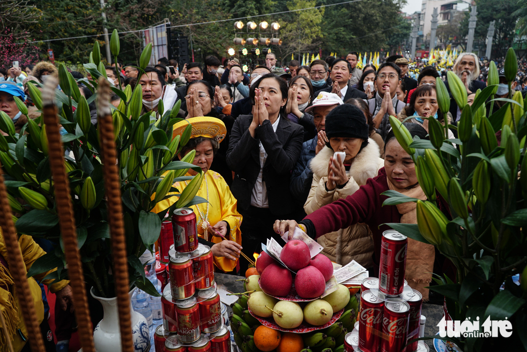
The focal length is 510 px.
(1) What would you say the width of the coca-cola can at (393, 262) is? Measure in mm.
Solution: I'd say 66 mm.
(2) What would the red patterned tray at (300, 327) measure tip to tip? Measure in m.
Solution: 0.247 m, roughly.
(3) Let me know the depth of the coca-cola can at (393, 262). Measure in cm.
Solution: It's about 128.1 cm away.
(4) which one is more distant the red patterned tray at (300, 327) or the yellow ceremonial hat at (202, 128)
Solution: The farther one is the yellow ceremonial hat.
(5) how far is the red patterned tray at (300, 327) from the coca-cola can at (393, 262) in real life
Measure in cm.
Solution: It's about 33.8 cm.
